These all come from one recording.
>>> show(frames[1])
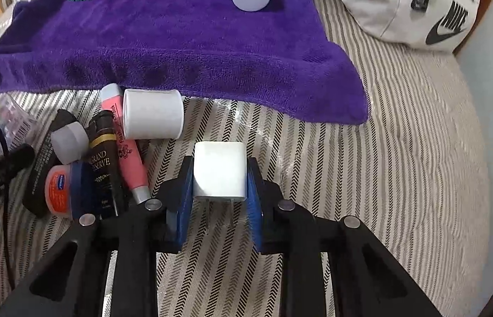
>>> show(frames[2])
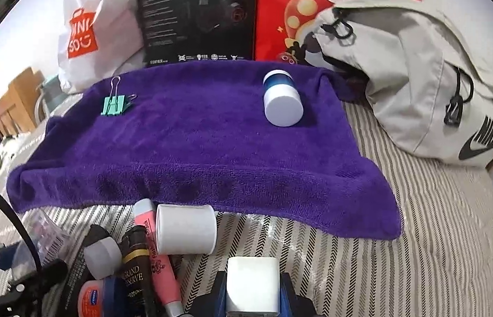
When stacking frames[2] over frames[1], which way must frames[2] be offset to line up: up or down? up
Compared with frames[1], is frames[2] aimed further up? yes
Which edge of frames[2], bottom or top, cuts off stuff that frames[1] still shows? bottom
